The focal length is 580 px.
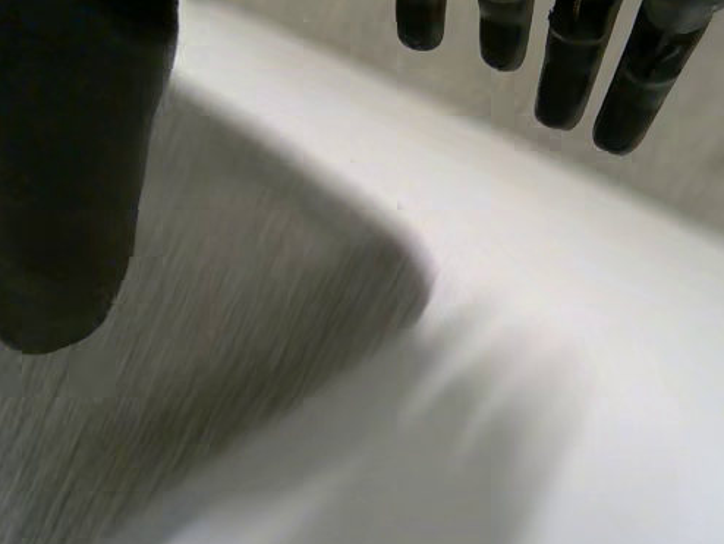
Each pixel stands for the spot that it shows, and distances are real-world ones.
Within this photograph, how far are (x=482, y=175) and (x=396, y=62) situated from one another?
28.0 cm

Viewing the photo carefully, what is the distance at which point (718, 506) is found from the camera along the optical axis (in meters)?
0.277

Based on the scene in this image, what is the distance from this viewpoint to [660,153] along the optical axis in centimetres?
59.4

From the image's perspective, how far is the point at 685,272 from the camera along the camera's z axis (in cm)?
48.1

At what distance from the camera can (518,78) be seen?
658 mm

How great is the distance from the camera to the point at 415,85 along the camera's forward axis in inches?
29.05

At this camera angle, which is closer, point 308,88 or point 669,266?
point 669,266

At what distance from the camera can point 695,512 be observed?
0.886 feet

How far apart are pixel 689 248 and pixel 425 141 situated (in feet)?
0.897

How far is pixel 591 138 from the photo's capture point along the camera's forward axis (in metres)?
0.631

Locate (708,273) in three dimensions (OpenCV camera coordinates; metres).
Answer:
(0.308, 0.001, 0.495)

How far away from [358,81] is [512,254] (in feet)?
1.261

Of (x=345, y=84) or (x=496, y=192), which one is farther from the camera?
(x=345, y=84)

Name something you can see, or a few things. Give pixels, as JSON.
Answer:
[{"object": "towel", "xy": [178, 354]}]

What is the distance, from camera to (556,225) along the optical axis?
19.28 inches

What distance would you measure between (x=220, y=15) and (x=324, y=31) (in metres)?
0.149

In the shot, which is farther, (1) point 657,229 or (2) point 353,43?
(2) point 353,43

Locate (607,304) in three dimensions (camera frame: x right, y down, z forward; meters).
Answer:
(0.174, 0.023, 0.401)
